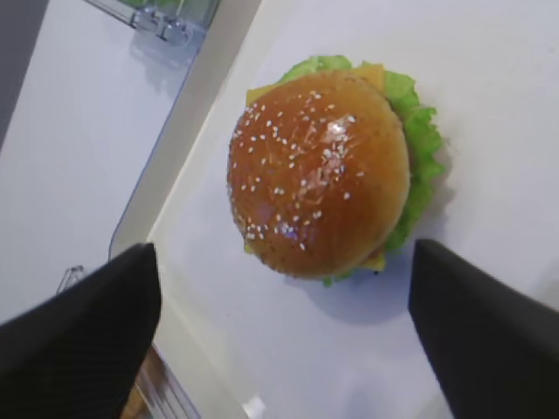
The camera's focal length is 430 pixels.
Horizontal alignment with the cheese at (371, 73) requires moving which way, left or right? Right
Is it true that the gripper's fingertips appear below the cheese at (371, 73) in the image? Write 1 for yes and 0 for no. 1
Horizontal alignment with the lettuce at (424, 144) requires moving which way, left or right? Right
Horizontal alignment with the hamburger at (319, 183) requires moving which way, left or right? Right
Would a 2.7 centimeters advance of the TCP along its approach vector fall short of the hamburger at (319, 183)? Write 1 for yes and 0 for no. 1
